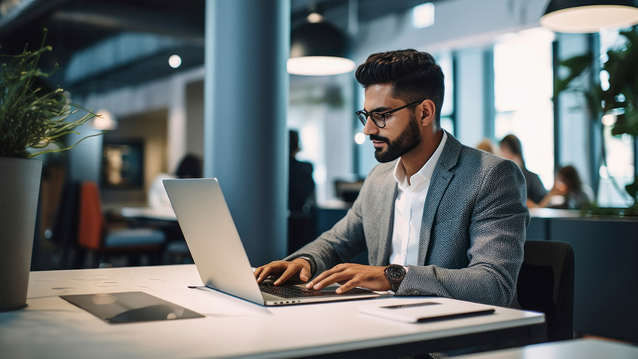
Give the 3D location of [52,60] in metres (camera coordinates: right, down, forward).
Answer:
(-4.44, -1.98, 9.27)

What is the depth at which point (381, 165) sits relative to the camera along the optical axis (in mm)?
2030

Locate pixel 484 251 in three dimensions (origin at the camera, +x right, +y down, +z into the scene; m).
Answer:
(0.43, 0.19, 1.44)

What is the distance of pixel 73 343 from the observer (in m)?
0.86

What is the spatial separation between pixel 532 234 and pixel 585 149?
4252 mm

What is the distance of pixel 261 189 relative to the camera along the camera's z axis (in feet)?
8.74

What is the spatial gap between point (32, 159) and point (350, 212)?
3.67 ft

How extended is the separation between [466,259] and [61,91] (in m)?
1.14

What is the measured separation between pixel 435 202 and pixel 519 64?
7245 mm

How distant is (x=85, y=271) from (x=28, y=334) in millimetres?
816

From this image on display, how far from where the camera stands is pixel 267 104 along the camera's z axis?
8.70 ft

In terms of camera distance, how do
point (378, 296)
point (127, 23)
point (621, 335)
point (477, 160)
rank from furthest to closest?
point (127, 23) → point (621, 335) → point (477, 160) → point (378, 296)

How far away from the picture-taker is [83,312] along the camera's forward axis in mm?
1109

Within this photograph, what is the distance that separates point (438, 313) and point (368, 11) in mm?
7832

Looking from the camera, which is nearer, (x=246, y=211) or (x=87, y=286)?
(x=87, y=286)

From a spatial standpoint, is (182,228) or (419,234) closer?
(182,228)

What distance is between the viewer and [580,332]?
11.7 ft

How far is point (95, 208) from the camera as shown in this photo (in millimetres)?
4710

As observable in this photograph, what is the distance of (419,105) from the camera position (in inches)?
69.5

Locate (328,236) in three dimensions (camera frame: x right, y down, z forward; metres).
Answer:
(0.03, 0.20, 1.92)

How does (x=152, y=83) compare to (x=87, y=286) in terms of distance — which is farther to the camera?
(x=152, y=83)

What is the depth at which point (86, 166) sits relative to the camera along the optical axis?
34.6 feet

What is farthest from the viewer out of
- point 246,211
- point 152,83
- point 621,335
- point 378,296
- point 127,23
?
point 152,83
